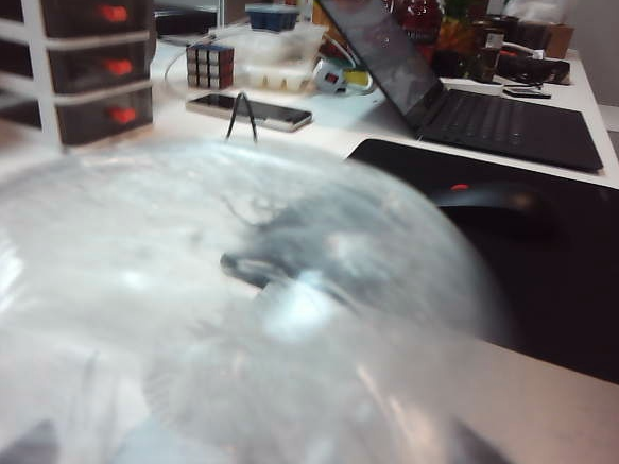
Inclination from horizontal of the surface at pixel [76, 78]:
89°
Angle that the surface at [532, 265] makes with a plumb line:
89°
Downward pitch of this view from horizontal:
27°
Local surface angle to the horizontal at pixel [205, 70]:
90°
